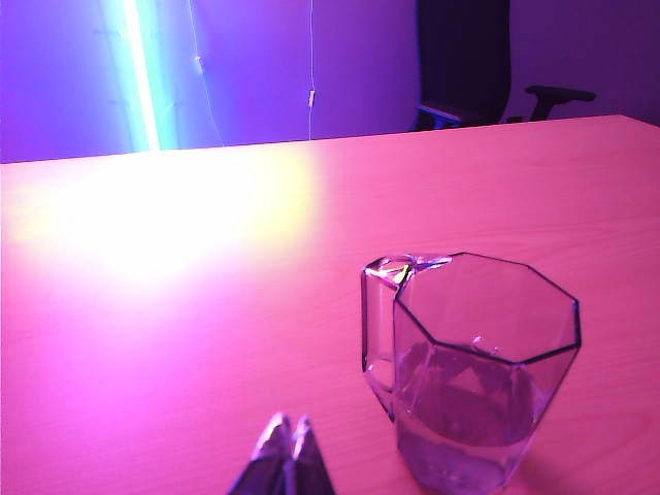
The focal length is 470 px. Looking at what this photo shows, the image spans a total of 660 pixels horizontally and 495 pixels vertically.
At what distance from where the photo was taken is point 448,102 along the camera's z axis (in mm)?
1659

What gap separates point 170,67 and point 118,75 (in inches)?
7.06

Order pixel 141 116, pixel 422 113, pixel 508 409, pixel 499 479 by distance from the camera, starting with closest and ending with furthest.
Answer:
pixel 508 409 → pixel 499 479 → pixel 422 113 → pixel 141 116

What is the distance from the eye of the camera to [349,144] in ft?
2.400

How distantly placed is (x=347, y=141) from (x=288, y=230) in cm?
30.8

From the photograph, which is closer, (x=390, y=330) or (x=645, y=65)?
(x=390, y=330)

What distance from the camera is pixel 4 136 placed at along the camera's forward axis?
1.628 m

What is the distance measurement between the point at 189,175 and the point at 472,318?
46.0 cm

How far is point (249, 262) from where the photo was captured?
425 mm

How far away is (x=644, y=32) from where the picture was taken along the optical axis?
2.159m

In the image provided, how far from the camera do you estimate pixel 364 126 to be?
200.8cm

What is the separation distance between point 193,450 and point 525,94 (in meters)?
2.251

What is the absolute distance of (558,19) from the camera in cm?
201.0

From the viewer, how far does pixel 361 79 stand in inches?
75.06

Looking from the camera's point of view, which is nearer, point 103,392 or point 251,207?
point 103,392

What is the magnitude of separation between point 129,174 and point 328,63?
4.615 ft

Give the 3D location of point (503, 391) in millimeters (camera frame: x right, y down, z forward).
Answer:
(64, 55, 182)

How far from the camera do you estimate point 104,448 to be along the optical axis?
0.846 feet

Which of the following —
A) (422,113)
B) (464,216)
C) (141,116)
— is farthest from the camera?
(141,116)

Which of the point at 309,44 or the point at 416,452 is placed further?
the point at 309,44

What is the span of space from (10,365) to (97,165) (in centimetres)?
38.7

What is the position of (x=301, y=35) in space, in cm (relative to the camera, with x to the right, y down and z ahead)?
(-13.9, -80.2, 176.7)

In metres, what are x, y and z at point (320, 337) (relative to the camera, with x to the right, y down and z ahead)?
(-0.013, 0.064, 0.338)
